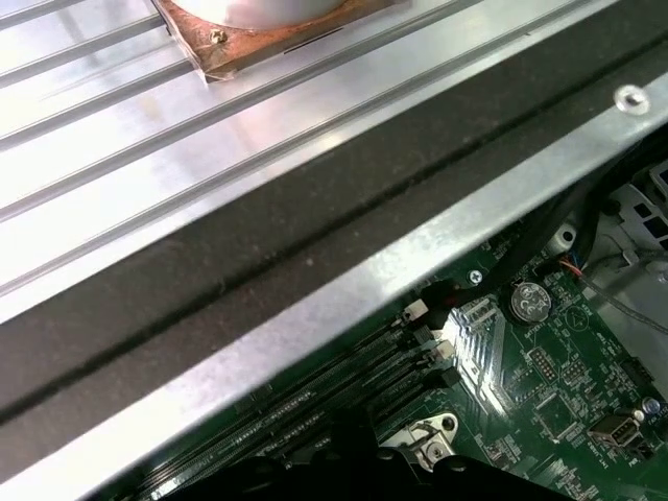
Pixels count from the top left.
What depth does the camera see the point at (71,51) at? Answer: 9.7 inches
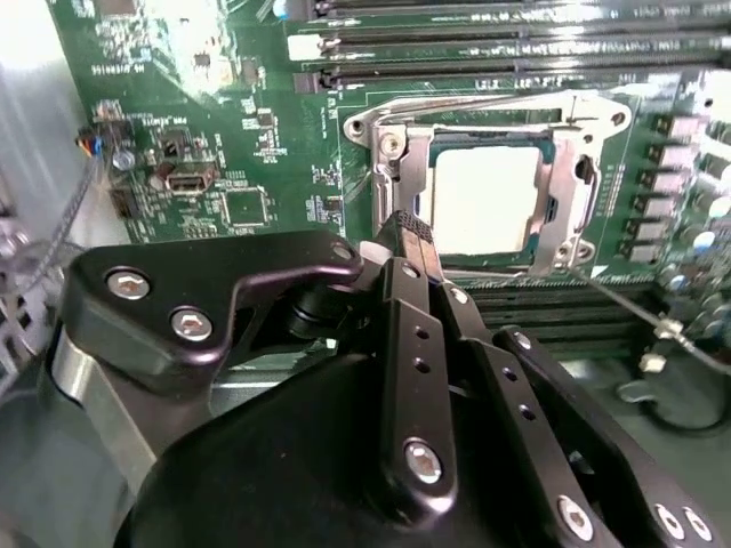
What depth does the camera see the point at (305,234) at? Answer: 4.4 inches
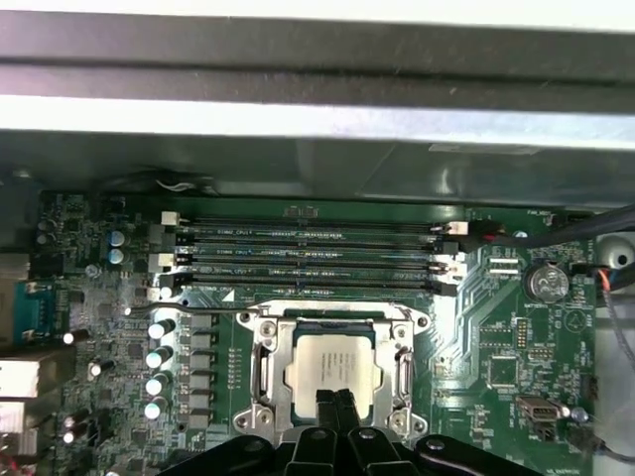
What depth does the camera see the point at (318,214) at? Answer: 8.2 inches
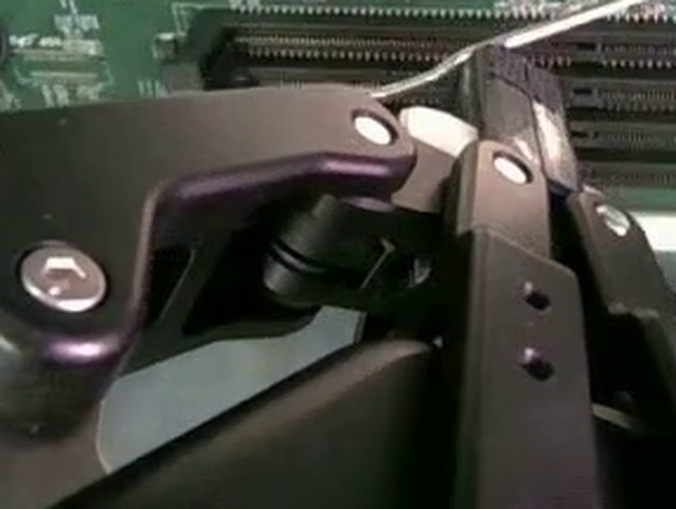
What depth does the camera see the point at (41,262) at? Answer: 3.0 inches
